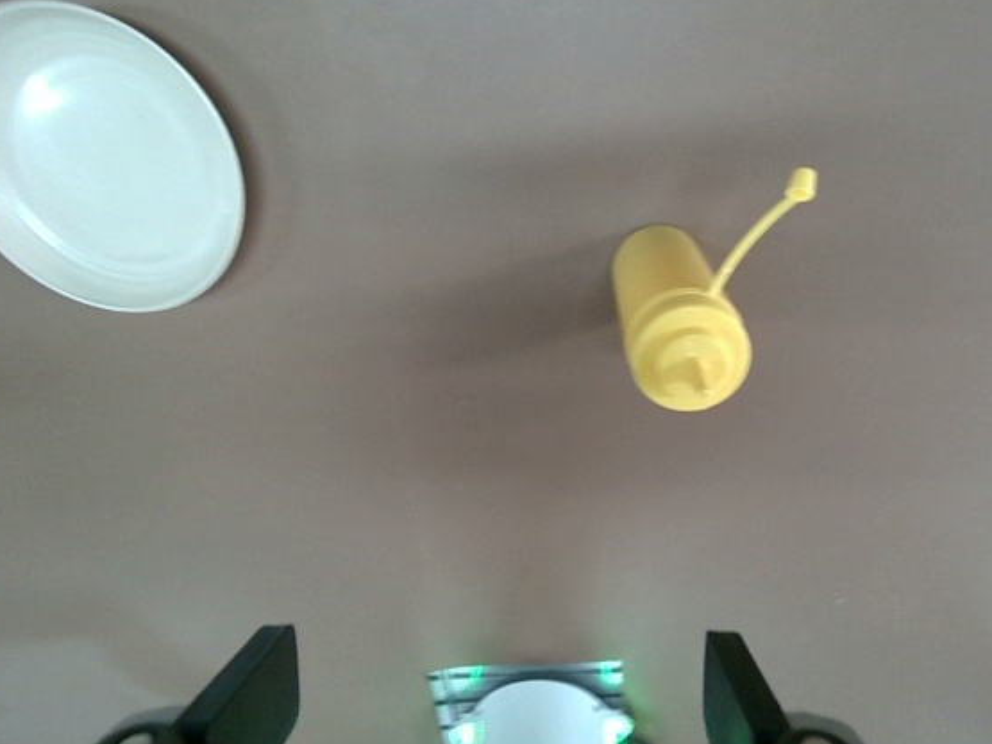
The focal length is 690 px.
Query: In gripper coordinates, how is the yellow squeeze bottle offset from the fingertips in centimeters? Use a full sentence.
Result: For the jaws to reach the yellow squeeze bottle, they need to travel 8.0 centimeters right, 6.7 centimeters up and 19.7 centimeters forward.
